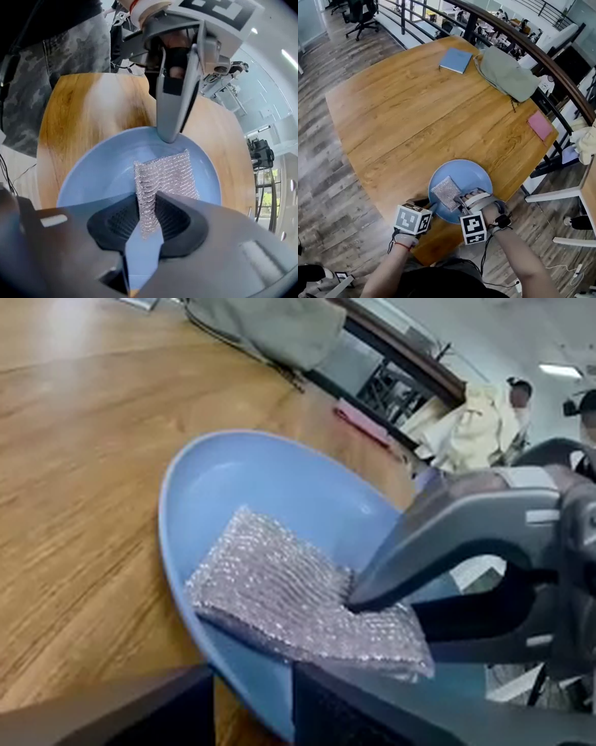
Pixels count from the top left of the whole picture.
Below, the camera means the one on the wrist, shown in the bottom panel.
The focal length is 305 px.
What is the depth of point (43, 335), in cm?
26.5
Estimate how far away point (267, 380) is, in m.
0.533
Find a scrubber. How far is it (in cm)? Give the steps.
Location: (295, 594)
Opposite edges: (210, 551), (404, 676)
Apparent span = √((404 - 210)² + (676 - 551)²) = 231 px
Physical span ≈ 10.7 cm
Distance = focal length × physical span / apparent span = 305 × 10.7 / 231 = 14.1 cm
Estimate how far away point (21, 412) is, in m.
0.175
